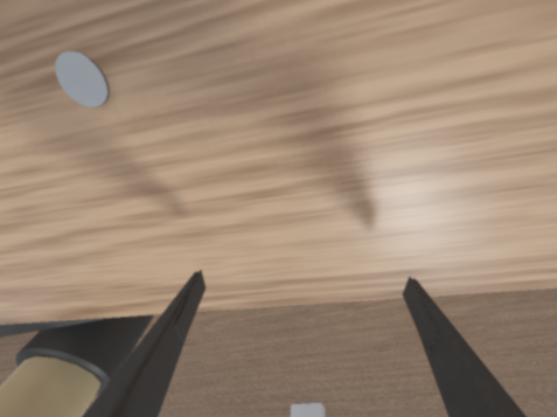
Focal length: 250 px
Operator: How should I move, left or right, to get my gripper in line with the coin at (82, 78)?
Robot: left
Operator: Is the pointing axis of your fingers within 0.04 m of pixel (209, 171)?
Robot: nope
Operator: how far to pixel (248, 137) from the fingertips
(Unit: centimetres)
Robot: 8
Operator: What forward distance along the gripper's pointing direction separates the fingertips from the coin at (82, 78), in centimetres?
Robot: 4
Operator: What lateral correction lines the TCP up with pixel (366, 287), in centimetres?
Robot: right by 5
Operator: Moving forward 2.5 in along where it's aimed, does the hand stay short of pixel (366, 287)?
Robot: nope
